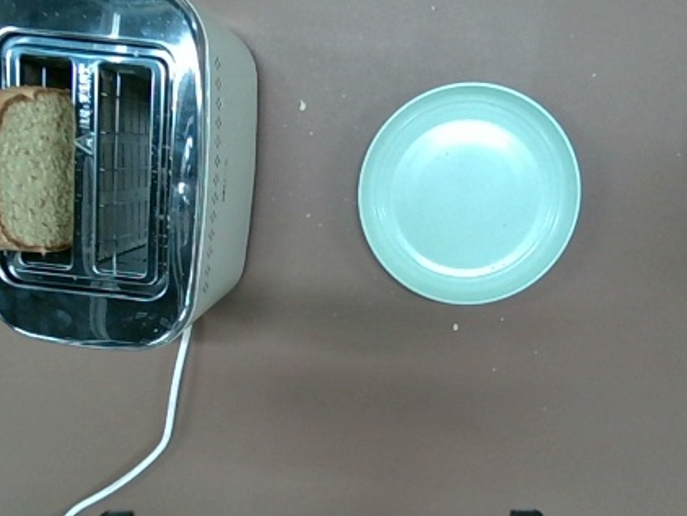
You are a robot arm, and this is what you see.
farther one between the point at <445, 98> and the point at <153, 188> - The point at <445, 98>
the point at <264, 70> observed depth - 58.4 cm
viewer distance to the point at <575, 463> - 62.5 cm
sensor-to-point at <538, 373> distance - 61.2 cm
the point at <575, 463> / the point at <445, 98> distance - 38.4 cm
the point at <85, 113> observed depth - 41.8 cm
